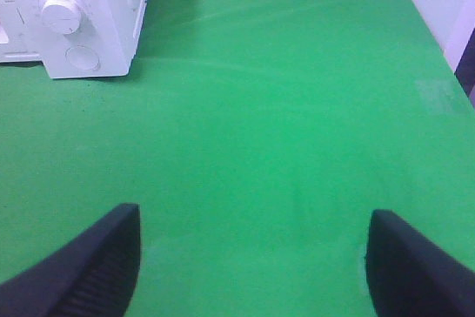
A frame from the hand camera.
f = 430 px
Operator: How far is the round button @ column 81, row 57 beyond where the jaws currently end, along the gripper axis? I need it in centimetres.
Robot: 39.0 centimetres
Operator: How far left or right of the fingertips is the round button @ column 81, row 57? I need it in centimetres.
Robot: 19.2 centimetres to the left
